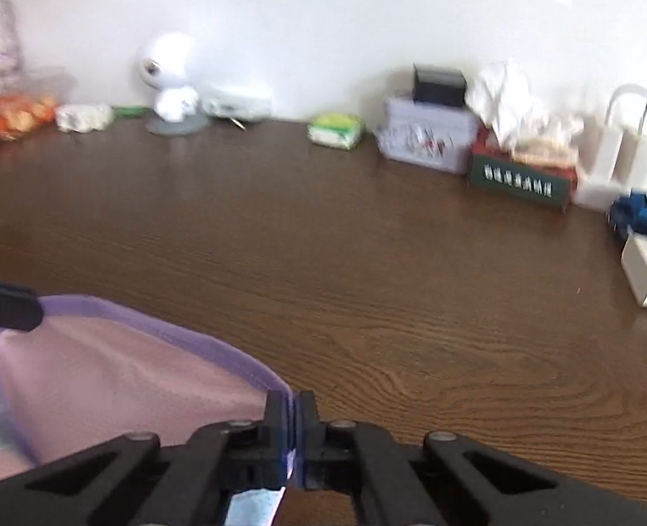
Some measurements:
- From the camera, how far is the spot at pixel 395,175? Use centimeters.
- about 45.4 cm
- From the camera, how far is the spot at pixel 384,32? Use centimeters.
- about 49.1 cm
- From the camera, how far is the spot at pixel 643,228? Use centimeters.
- about 35.0 cm
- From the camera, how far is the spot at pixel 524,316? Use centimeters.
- about 28.7 cm
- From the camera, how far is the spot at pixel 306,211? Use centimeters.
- about 39.0 cm
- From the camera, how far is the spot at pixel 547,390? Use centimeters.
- about 23.5 cm
